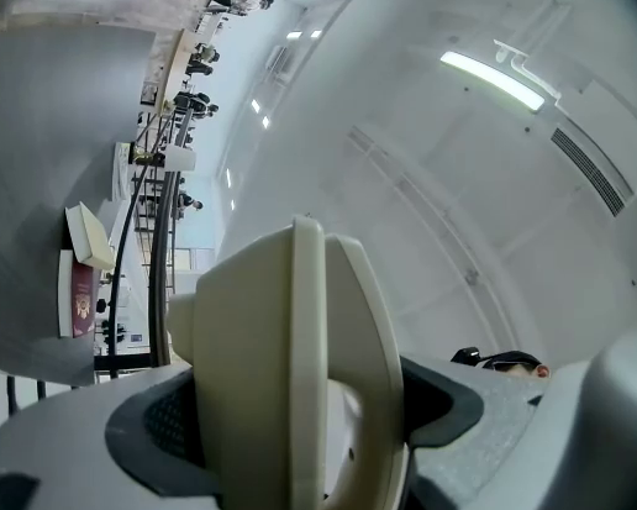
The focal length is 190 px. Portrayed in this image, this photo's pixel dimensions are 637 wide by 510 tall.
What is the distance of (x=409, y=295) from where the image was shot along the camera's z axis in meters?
2.435

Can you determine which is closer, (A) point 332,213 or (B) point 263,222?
(A) point 332,213

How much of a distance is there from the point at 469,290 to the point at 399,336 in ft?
4.032

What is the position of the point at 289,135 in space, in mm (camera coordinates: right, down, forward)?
(-436, -1962, 2750)

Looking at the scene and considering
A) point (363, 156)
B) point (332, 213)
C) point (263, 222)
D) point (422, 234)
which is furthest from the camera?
point (263, 222)

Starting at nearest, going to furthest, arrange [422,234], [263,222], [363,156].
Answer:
[422,234]
[363,156]
[263,222]

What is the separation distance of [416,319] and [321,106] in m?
3.400

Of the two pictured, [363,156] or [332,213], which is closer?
[363,156]

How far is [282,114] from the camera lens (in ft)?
7.948

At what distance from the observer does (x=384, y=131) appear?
2.563 m

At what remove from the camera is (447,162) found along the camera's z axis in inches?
76.33

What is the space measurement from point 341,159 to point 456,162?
199.9 centimetres

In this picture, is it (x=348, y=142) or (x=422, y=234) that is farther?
(x=348, y=142)

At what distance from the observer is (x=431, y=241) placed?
85.62 inches

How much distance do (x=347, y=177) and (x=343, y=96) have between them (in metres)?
1.324

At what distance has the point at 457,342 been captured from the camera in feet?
6.126

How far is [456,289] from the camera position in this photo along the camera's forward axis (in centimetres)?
192.8

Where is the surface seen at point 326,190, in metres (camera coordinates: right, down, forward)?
(0.170, -1.274, 3.625)

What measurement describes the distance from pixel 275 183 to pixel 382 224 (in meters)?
2.114

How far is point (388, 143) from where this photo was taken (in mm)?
2472

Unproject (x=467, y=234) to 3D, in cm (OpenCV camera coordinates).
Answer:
(161.8, -24.4, 177.4)

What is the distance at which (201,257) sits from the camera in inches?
220.72

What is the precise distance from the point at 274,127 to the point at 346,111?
118.8 cm
